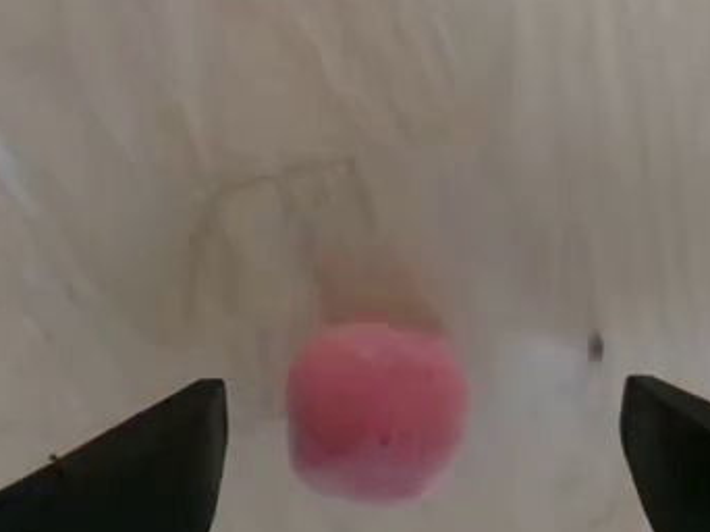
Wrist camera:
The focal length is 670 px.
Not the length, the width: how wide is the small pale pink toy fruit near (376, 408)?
3 cm or so.
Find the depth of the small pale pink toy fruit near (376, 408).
The depth is 11 cm.
